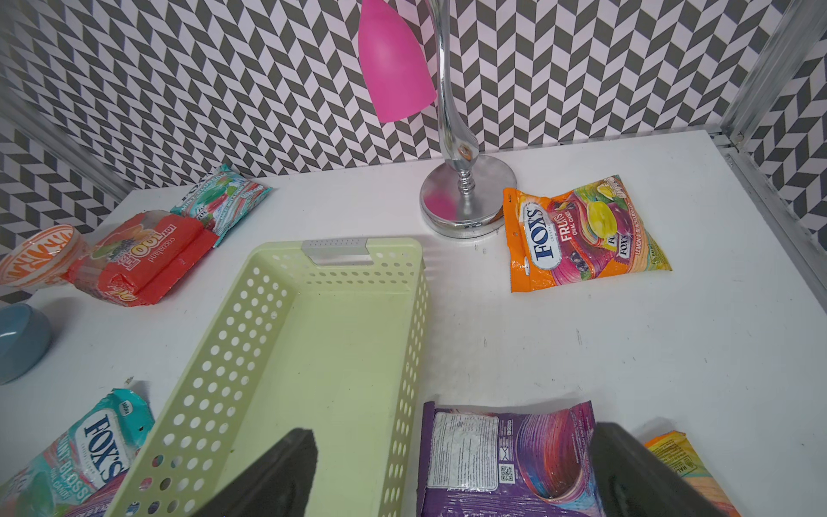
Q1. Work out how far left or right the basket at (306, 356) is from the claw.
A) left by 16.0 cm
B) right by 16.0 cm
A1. A)

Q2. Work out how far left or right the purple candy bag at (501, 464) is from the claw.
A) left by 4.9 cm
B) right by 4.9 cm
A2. B)

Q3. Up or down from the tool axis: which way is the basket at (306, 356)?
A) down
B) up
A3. A)

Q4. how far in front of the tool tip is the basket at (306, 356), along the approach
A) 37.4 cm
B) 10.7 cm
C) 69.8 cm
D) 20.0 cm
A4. D)

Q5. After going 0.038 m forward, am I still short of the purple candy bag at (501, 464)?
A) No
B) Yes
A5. B)

